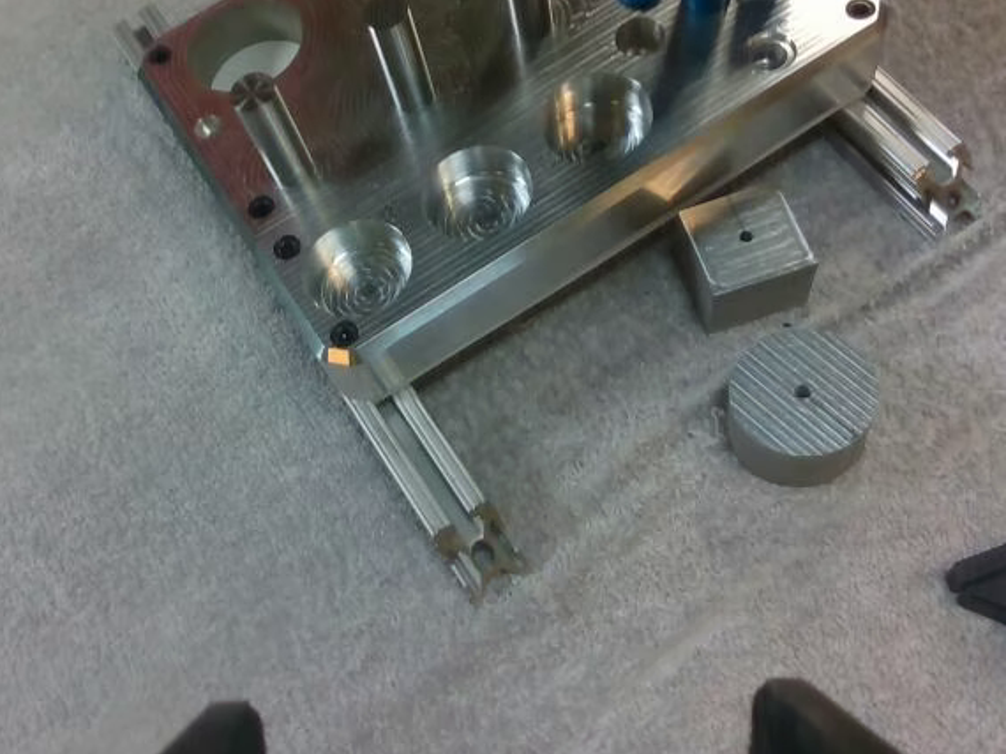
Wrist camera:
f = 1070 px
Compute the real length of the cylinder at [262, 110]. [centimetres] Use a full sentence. A ruler laid along the cylinder at [262, 110] would read about 4.4 centimeters.
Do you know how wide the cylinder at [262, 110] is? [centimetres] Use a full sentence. A gripper closing on the cylinder at [262, 110] needs an opening of about 1.7 centimeters.
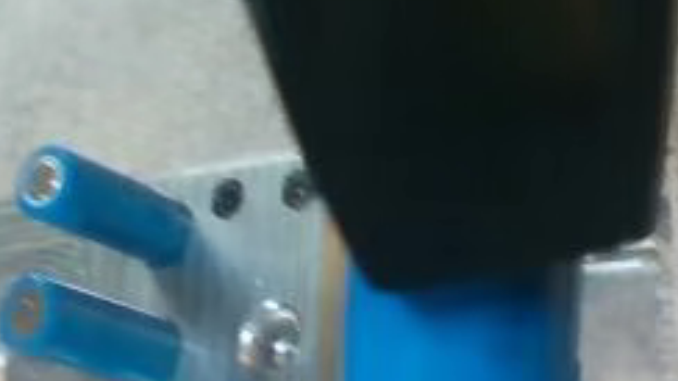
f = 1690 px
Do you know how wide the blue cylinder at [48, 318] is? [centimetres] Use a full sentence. A gripper closing on the blue cylinder at [48, 318] needs an opening of about 1.6 centimeters.
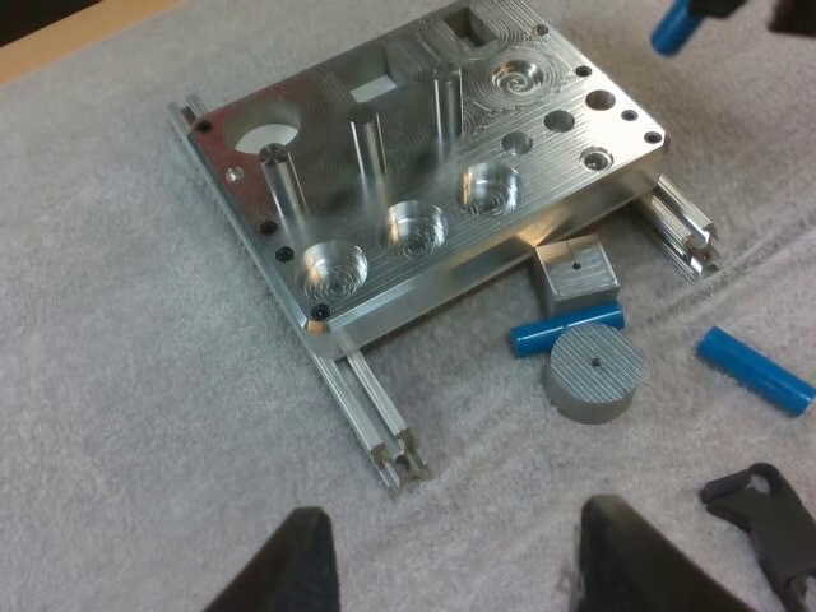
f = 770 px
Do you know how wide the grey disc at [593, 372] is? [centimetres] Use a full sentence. A gripper closing on the grey disc at [593, 372] needs an opening of about 4.7 centimeters.
